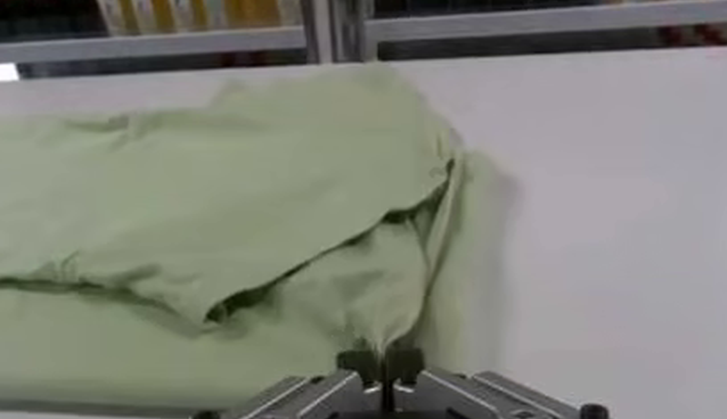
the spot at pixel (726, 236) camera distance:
32.2 centimetres
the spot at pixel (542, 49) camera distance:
129.4 centimetres
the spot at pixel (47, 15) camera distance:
123.4 centimetres
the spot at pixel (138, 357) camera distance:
27.5 centimetres
